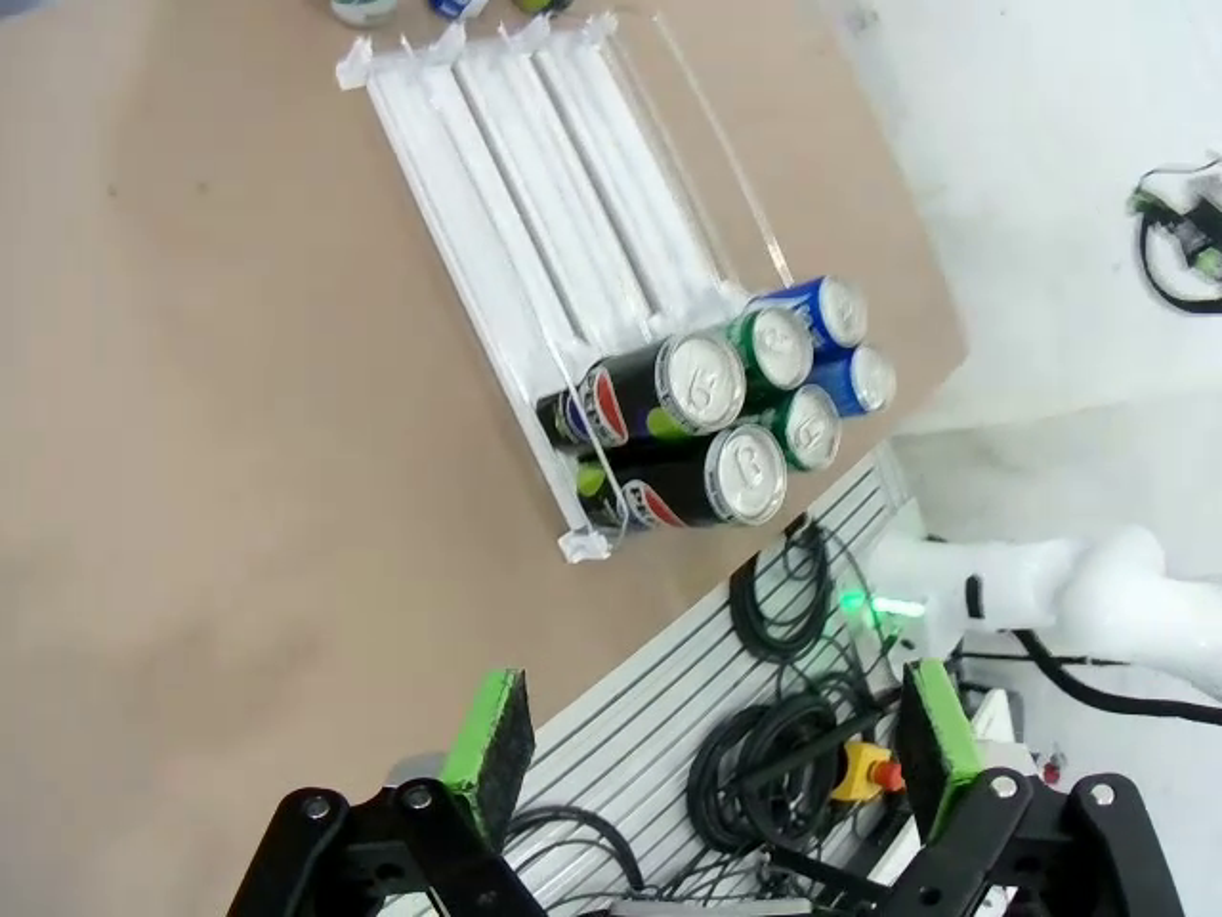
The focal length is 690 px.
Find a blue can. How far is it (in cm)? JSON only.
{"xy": [860, 377], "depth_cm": 44.5}
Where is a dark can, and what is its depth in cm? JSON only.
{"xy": [728, 476], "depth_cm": 35.8}
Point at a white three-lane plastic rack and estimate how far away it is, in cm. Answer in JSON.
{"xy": [569, 228], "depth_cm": 48.0}
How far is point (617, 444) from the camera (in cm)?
39.6
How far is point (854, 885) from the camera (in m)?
0.59
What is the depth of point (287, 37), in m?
0.37
